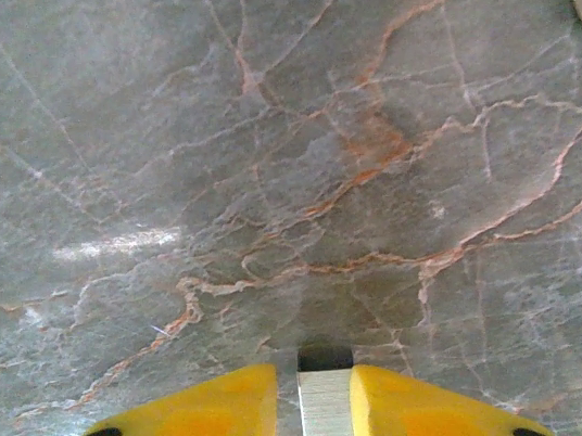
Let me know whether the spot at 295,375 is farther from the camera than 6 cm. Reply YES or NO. YES
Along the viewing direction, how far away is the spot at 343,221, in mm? The depth is 79 mm.
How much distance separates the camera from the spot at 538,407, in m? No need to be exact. 0.10 m or so.
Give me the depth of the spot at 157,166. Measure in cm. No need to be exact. Approximately 7 cm.
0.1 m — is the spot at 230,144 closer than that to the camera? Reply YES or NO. YES
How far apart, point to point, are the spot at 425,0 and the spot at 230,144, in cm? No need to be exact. approx 4 cm
